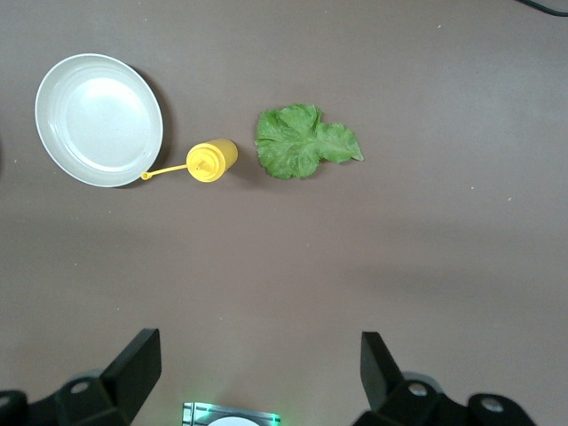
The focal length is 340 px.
Is the leaf too wide to fit in the gripper, which opens to 30 cm?
1) Yes
2) No
2
To bring the leaf to the yellow squeeze bottle, should the robot move it toward the left or the right side of the image?
1) right
2) left
2
